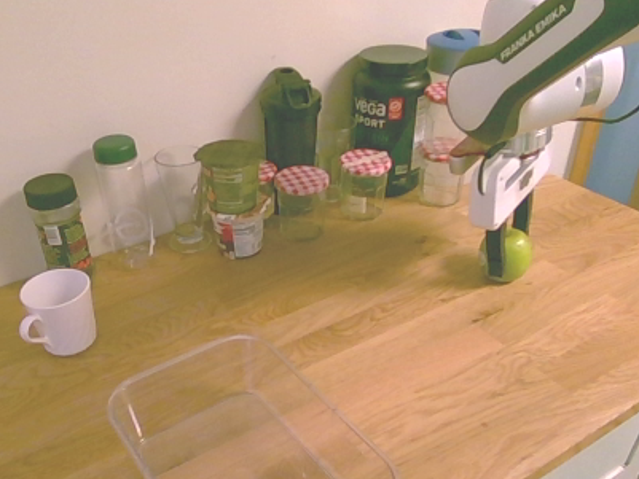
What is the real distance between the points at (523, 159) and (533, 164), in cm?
5.4
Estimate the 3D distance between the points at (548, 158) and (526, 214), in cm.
7.9
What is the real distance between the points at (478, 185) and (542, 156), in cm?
16.7
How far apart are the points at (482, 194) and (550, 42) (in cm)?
23.4
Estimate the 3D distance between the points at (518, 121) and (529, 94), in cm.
4.7
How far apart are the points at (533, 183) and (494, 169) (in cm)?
12.4
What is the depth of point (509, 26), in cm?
67.1
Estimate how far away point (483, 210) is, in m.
0.740
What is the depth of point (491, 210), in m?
0.734
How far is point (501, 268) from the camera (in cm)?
82.6
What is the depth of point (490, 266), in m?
0.835
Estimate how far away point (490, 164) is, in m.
0.726
